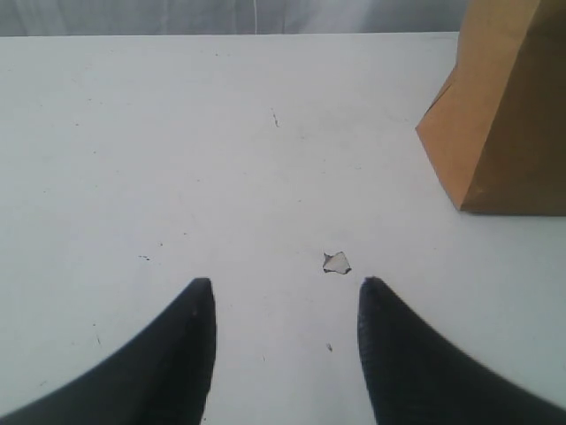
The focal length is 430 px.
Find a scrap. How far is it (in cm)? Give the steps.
Position in the image: (336, 262)
Opposite edges: (324, 262), (348, 262)
Span in pixels = 348 - 324 = 24 px
Real span ≈ 2.0 cm
Depth = focal length · real span / span in pixels = 430 · 2.0 / 24 = 35.8 cm
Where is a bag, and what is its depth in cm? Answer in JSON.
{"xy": [508, 116], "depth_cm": 34.1}
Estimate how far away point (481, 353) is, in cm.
27.0
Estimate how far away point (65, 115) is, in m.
0.50
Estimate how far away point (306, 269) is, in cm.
33.5
